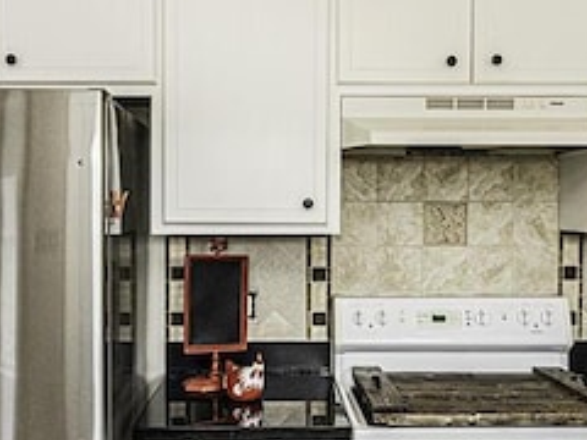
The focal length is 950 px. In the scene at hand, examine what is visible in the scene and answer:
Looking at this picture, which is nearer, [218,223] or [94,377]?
[94,377]

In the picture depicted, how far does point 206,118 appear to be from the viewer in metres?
2.64

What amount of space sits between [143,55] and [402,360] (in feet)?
3.96

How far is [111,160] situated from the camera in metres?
2.19

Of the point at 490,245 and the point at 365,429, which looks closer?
the point at 365,429

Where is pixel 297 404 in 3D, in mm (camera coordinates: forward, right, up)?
(2647, 9, -519)

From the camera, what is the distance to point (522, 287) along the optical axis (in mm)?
2999

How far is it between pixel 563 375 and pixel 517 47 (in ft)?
3.15

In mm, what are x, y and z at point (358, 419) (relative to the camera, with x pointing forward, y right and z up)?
(2452, 167, -518)

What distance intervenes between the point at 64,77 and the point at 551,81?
135 cm

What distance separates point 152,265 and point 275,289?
1.29 feet

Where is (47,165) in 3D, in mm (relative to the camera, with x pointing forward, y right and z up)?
(2113, -553, 123)

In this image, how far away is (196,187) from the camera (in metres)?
2.64

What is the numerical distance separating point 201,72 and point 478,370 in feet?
4.06

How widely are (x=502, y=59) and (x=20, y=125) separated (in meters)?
1.34

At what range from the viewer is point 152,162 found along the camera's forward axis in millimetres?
2642

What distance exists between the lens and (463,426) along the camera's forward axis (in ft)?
7.66

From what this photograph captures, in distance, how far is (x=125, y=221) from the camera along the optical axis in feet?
7.86

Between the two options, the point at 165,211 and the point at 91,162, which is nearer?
the point at 91,162

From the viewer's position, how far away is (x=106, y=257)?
85.0 inches

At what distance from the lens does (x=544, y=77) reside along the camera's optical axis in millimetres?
2668
